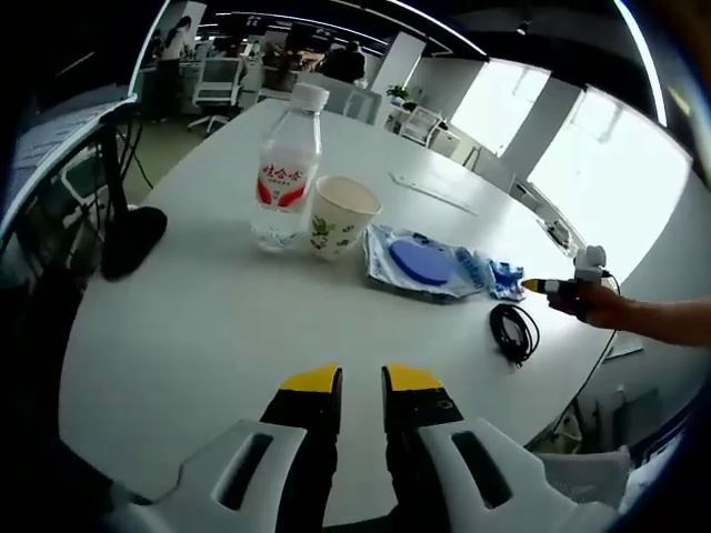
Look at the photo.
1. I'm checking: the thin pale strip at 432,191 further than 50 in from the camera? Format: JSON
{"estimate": false}
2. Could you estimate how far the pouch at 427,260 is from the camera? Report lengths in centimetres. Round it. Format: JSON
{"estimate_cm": 33}
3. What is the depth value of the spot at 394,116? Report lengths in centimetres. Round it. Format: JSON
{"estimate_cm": 307}
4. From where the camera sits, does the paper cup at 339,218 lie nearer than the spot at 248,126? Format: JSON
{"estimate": true}
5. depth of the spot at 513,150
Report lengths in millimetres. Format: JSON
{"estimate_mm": 2540}
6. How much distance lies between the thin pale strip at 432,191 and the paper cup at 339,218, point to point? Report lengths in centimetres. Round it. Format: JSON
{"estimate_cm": 46}
